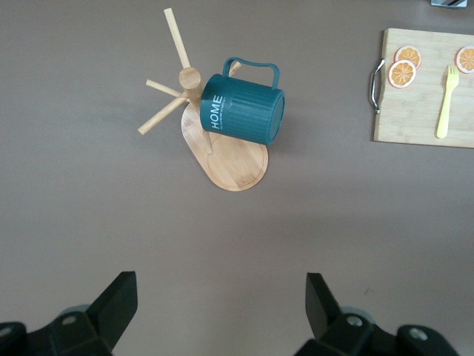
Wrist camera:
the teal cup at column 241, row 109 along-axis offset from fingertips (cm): 21.2
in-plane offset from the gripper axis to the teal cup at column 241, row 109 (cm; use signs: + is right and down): +1.2, -13.5
